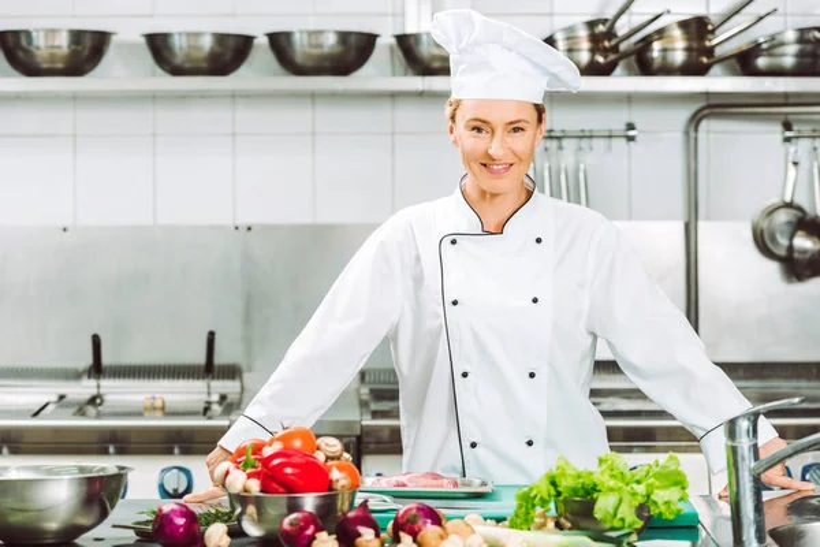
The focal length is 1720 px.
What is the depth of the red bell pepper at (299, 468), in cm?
254.6
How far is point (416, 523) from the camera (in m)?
2.44
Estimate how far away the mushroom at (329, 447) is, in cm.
267.5
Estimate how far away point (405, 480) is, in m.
3.07
